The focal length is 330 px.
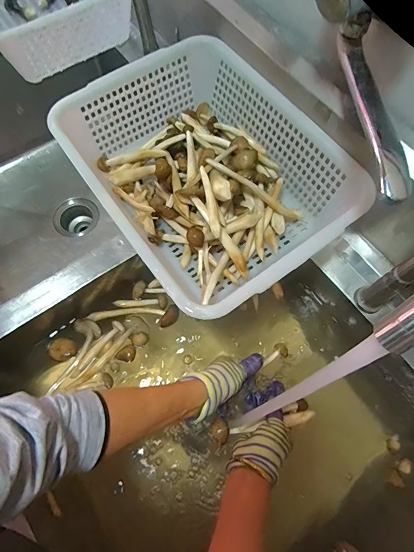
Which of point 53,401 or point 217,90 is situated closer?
point 53,401

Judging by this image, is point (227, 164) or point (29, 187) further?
point (29, 187)

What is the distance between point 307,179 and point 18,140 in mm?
760

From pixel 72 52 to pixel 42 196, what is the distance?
392mm

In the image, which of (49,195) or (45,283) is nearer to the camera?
(45,283)

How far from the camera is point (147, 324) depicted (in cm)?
54.3

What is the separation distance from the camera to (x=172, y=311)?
0.540m

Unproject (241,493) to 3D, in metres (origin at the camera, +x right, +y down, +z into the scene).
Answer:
(0.040, 0.250, 0.381)

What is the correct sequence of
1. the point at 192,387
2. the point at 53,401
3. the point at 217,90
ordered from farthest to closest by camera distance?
the point at 217,90
the point at 192,387
the point at 53,401

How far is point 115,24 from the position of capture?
62.6 centimetres

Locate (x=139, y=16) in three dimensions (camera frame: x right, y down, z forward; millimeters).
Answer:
(-105, -403, 516)

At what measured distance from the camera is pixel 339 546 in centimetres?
44.2

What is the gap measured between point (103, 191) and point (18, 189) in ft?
2.040

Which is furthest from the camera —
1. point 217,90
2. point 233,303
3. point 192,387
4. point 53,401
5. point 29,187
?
point 29,187

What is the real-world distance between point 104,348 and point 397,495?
18.76 inches

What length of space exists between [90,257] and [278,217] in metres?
0.295

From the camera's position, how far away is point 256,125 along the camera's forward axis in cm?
53.1

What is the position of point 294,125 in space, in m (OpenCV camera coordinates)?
(0.124, -0.215, 0.473)

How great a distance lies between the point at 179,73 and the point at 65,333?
0.459m

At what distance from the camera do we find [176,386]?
1.409 feet

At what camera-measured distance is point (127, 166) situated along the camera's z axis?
0.544m

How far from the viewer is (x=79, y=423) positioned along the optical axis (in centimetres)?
31.8

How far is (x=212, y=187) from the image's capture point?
1.534 feet
